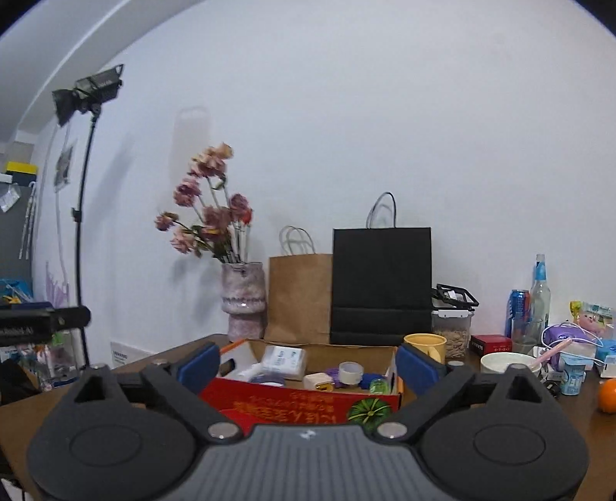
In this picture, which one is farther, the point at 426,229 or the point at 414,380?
the point at 426,229

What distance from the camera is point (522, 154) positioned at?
66.1 cm

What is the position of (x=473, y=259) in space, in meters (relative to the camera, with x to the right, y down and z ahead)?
(0.464, 0.015, 0.713)

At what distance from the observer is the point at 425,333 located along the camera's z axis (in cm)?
63.9

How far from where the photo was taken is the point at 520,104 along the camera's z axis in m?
0.656

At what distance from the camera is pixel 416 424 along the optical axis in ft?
0.178

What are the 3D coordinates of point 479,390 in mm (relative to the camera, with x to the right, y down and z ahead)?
(55, 43, 72)

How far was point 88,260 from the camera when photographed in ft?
4.268

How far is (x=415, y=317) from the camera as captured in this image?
25.64 inches

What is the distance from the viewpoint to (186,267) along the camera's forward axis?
1.034 meters

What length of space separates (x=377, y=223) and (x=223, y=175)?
44.0 cm

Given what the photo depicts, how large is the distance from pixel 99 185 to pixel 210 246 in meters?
1.057

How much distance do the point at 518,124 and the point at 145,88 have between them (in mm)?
1716

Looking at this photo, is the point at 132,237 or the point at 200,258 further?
the point at 132,237

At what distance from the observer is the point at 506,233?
0.681 meters

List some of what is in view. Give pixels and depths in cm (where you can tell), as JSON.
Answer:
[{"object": "orange", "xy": [609, 395]}, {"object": "open red cardboard box", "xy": [292, 401], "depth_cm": 35.2}, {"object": "yellow mug", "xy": [424, 343]}, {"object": "green bottle", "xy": [377, 385], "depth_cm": 43.5}, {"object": "tape roll", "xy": [350, 372], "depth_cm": 51.0}, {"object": "cream cube", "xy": [317, 382], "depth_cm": 45.8}]

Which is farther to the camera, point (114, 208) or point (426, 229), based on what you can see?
point (114, 208)

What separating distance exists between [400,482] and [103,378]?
0.084m
